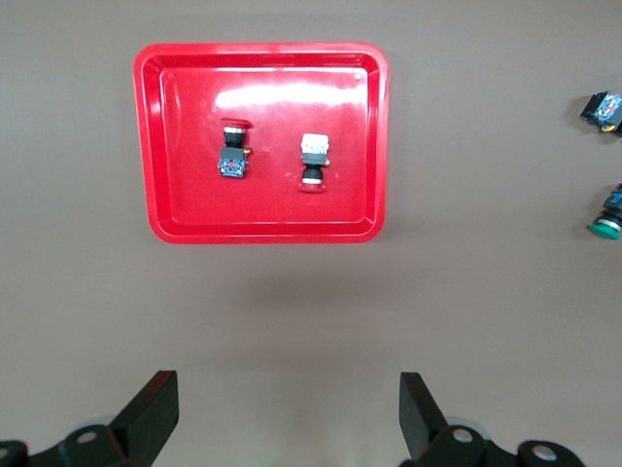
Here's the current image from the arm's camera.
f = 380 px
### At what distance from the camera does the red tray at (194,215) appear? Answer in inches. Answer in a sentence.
I'd estimate 21.8in.

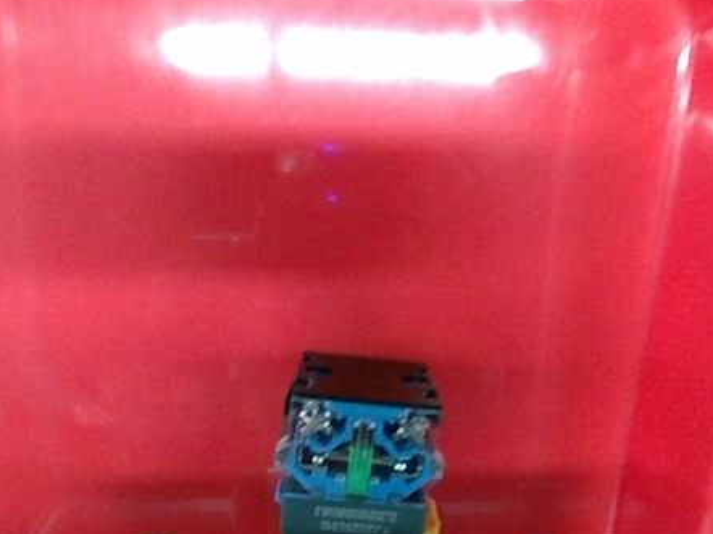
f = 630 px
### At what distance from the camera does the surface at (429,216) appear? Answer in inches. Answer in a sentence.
I'd estimate 5.9in.

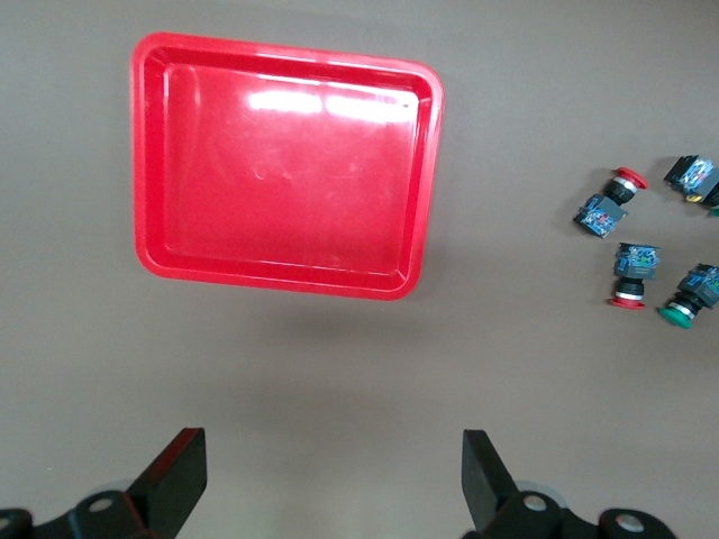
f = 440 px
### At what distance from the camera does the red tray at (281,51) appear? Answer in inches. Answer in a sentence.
I'd estimate 17.6in.

